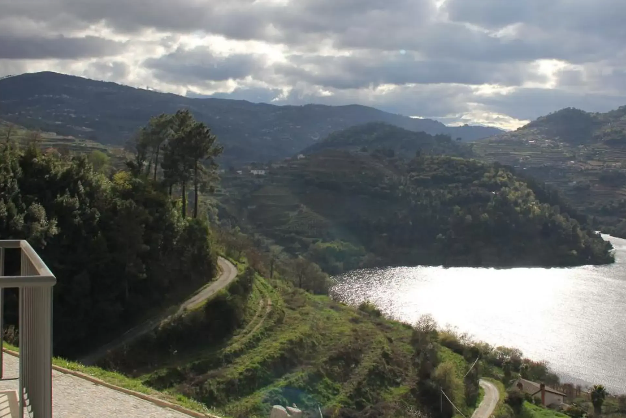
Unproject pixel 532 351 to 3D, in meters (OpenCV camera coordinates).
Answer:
(16.57, 10.71, 45.83)

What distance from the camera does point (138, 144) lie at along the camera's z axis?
36975mm

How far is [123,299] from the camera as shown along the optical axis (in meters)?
27.0

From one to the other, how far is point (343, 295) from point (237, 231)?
1176cm

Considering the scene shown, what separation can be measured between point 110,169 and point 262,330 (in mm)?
16985

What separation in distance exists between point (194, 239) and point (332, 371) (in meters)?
10.1

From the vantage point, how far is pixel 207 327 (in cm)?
2688

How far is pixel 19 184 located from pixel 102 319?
6175 millimetres

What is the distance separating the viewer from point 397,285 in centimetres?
6700

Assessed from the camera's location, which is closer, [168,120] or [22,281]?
[22,281]

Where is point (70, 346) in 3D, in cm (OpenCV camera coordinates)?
(-895, 506, 2452)

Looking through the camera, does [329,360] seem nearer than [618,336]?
Yes

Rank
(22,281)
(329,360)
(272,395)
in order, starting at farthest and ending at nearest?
(329,360), (272,395), (22,281)

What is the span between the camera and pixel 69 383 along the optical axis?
976 centimetres

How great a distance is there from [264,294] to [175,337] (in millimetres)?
8294

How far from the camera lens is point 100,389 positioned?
9683mm

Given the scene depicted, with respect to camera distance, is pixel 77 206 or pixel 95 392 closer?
pixel 95 392

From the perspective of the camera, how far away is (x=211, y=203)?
69036 mm

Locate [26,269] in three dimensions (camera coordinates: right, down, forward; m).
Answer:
(-1.67, 0.35, 3.86)

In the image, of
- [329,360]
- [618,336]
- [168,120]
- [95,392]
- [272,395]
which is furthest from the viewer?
[618,336]

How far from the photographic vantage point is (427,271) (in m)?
76.3

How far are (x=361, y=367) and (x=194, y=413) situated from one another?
20.2 metres

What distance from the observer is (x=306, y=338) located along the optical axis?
1117 inches
